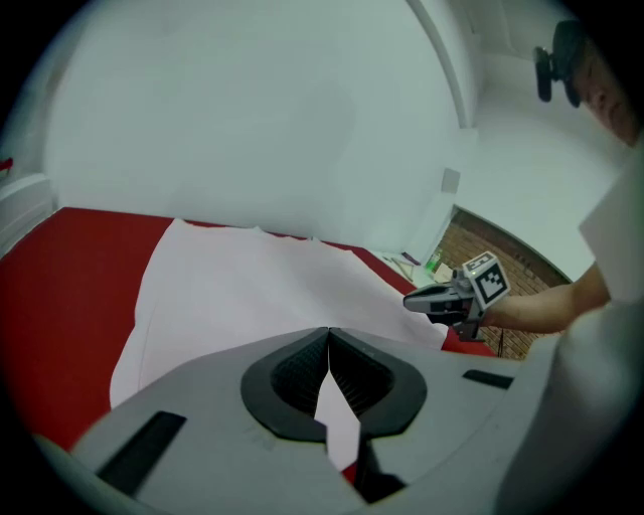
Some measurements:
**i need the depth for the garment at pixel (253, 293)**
0.208 m

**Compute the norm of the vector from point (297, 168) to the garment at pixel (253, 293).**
0.381 m

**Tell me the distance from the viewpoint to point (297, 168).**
0.419 m

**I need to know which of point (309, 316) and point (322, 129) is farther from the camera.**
point (322, 129)

